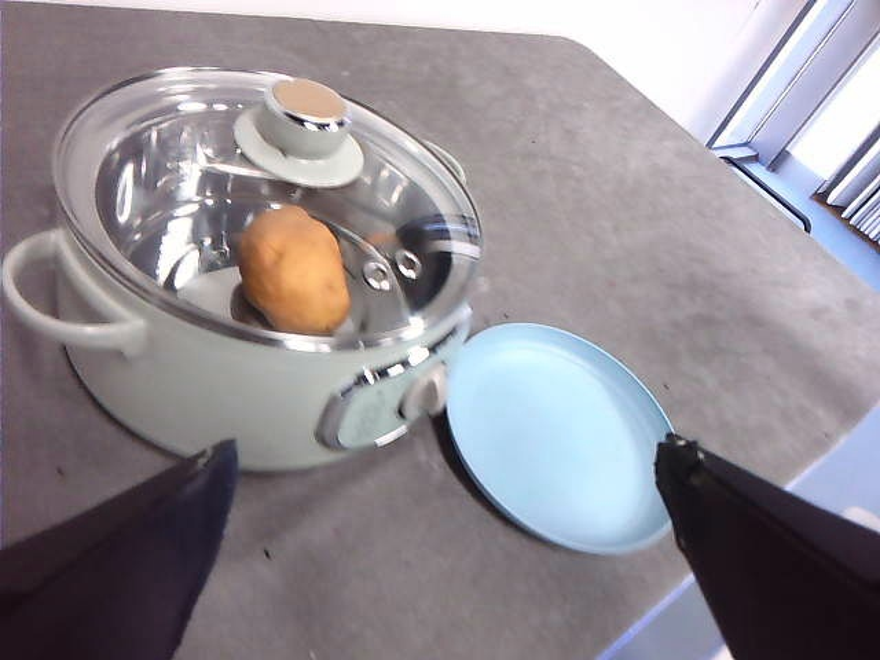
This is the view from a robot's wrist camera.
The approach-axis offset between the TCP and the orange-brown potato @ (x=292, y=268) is 24.4 cm.
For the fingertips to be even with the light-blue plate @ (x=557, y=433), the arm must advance 31.2 cm.
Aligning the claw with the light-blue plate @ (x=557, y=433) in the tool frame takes 8.4 cm to the right and 17.4 cm down.
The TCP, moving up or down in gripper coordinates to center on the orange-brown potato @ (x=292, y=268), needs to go 2.3 cm down.
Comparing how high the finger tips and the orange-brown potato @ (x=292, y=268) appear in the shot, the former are lower.
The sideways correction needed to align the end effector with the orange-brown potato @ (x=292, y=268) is 9.3 cm to the left.
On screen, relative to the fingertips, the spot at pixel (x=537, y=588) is lower.
